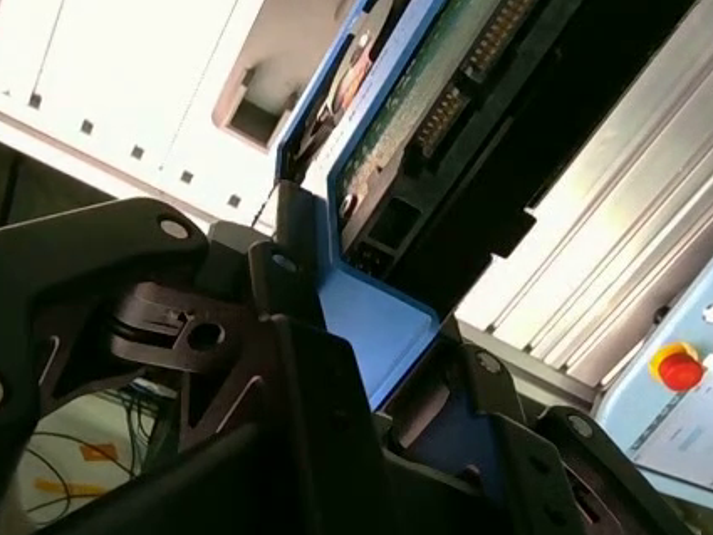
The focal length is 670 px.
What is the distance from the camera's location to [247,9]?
1.451 ft

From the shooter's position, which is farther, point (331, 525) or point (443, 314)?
point (443, 314)

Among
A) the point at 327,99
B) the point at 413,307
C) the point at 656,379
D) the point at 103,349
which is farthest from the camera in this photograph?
the point at 656,379

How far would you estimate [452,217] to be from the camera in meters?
0.125

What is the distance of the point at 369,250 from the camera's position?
130 mm

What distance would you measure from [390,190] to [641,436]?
0.533m

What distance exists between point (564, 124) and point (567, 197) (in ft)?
1.368

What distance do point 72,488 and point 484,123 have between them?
1.691 metres

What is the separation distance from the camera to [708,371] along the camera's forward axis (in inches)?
21.62

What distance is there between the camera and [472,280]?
130 millimetres

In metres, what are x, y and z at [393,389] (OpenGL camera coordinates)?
(0.007, -0.025, -0.136)

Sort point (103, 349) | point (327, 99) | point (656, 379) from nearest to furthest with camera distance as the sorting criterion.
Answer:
1. point (103, 349)
2. point (327, 99)
3. point (656, 379)

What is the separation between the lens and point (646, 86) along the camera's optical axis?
47.7 cm

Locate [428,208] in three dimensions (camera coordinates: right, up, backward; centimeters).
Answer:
(1.3, 1.1, -12.5)

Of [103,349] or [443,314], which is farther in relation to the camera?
[443,314]

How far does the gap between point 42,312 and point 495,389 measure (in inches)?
3.09

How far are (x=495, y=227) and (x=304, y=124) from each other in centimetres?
12.6

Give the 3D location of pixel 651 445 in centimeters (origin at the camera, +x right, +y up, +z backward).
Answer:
(25.2, -15.3, -58.3)

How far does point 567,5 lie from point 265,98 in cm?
37.4

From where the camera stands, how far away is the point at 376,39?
191mm

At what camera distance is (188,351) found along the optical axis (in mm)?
106

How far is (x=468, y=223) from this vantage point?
125mm

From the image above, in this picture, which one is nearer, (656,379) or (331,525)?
(331,525)
